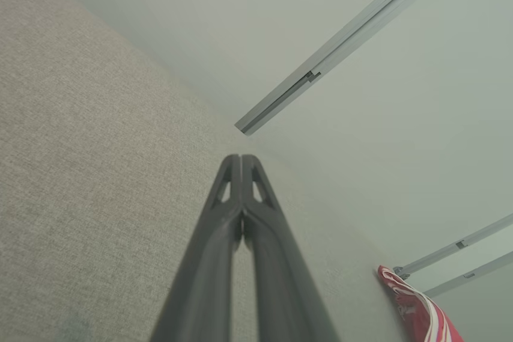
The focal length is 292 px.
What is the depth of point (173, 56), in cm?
69.9
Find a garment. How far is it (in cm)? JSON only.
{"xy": [418, 312], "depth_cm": 46.4}
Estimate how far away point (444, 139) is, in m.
0.89
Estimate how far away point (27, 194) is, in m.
0.17
